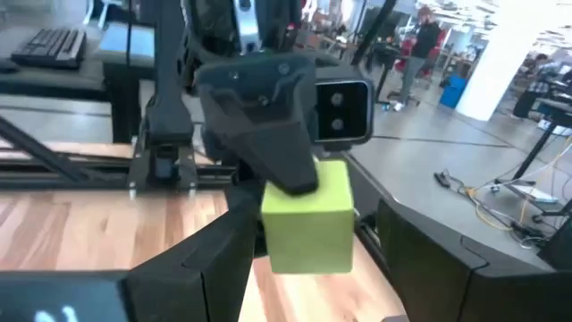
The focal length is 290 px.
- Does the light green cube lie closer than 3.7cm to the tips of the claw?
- Yes
